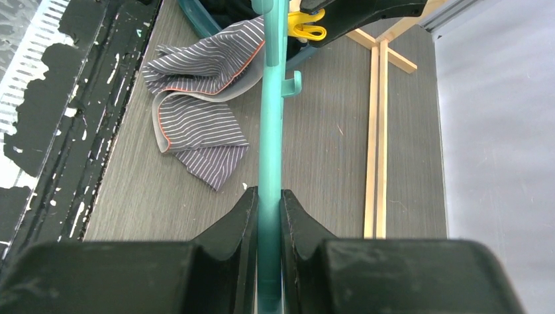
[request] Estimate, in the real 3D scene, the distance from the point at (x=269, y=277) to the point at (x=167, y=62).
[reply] It comes to 34.0 centimetres.
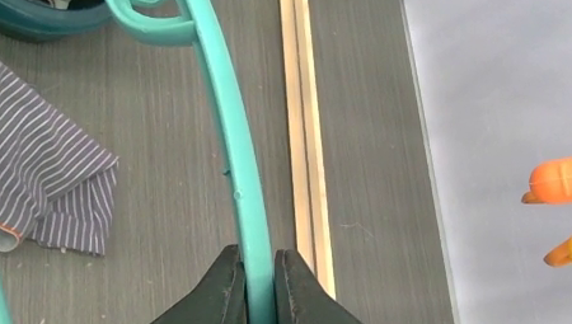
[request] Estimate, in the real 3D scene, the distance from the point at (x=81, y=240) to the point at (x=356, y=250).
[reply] It comes to 32.7 centimetres.
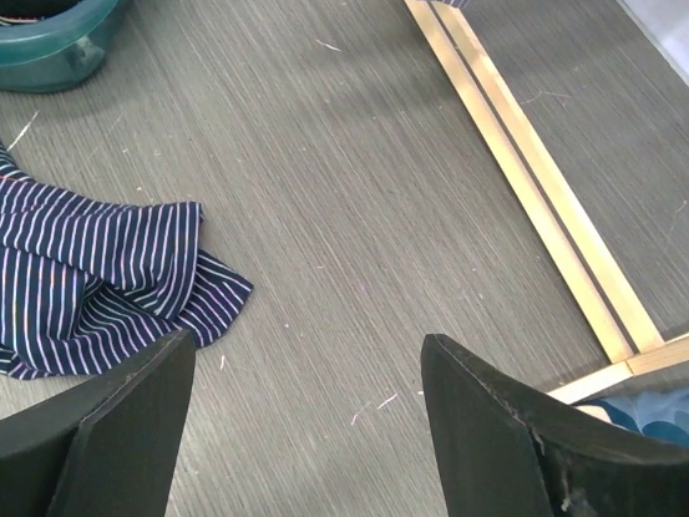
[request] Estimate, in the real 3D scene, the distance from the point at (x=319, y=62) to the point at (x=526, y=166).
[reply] It comes to 19.6 centimetres.
